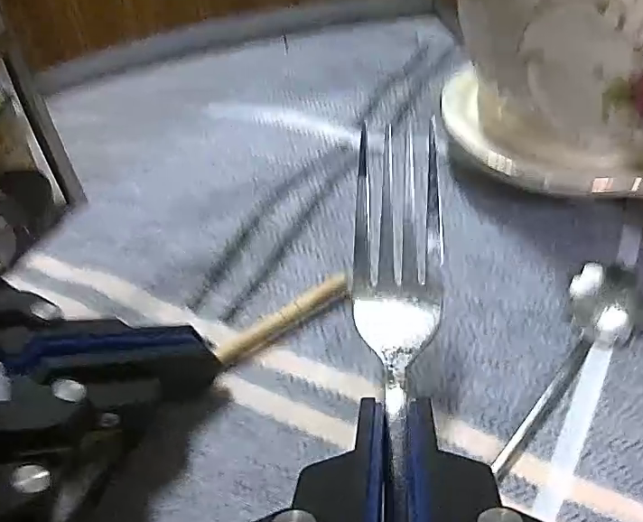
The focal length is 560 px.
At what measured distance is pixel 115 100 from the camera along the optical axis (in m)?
1.38

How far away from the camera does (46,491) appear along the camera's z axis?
0.322 ft

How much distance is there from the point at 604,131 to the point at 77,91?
1.60 metres

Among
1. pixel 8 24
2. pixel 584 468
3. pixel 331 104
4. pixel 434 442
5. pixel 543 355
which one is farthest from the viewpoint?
pixel 8 24

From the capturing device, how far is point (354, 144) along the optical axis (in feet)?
0.79

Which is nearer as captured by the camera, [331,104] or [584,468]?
[584,468]

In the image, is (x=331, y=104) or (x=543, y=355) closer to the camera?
(x=543, y=355)

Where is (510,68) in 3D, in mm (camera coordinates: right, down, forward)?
(60, -63, 165)

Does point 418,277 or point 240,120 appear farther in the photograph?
point 240,120

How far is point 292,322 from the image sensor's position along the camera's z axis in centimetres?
17.9

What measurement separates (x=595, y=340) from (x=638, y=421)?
31 millimetres

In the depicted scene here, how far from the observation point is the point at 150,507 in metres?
0.14

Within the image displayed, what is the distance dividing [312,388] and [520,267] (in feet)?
0.27

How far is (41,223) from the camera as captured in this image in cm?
83.2

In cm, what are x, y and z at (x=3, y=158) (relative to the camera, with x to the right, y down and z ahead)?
(-59.0, -19.0, 89.1)

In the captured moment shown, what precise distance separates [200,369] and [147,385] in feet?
0.06

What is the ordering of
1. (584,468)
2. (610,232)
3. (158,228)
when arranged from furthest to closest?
(158,228) → (610,232) → (584,468)

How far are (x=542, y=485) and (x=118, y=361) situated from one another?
0.12 meters

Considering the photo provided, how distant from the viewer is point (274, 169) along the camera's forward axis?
235 mm

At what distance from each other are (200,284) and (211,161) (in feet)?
0.24

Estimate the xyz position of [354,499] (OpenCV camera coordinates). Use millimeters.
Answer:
(5, 40, 87)

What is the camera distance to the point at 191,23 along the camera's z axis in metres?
1.41

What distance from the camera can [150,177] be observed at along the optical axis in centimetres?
24.5
